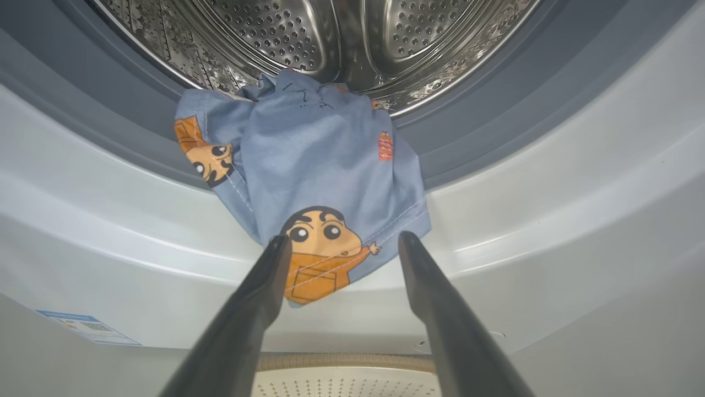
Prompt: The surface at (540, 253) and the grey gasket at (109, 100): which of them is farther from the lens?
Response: The surface at (540, 253)

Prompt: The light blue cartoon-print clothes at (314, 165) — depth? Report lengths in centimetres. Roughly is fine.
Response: 14 cm

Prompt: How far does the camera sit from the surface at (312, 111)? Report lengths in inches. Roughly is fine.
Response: 7 in

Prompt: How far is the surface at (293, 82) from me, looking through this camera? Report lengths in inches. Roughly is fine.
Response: 8 in

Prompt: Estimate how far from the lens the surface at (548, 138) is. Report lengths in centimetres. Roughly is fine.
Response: 13 cm

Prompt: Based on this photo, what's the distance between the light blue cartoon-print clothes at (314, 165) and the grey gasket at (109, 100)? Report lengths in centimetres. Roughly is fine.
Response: 10 cm

